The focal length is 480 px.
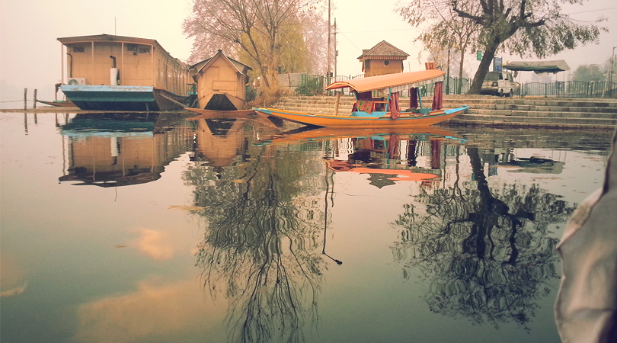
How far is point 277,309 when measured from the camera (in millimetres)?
2990

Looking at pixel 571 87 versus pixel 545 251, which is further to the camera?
pixel 571 87

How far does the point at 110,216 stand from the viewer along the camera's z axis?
199 inches

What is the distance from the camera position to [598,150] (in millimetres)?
12008

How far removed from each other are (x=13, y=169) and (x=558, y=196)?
27.1ft

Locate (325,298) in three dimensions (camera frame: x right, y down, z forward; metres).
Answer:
(0.11, 0.82, 3.13)

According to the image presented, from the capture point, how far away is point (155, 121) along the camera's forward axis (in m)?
22.4

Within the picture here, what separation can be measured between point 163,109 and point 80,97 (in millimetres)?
6281

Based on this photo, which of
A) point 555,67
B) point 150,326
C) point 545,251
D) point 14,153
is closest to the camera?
point 150,326

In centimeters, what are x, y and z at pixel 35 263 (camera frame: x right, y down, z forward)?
(-209, 70, 370)

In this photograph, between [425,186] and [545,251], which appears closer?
[545,251]

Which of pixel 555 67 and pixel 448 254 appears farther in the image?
pixel 555 67

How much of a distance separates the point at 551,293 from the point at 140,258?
303cm

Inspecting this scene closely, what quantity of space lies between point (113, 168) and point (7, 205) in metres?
2.66

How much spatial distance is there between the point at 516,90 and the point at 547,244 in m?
39.9

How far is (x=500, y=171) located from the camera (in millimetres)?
8273

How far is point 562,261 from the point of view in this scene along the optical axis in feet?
3.31

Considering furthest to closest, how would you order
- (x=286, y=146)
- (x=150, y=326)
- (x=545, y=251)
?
(x=286, y=146)
(x=545, y=251)
(x=150, y=326)

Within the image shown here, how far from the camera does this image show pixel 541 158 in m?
10.3

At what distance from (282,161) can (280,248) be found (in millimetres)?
5215

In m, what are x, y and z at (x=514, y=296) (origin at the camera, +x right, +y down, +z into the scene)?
(1.36, 0.82, 3.19)

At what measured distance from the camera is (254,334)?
269 cm

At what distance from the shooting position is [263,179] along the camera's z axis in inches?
287
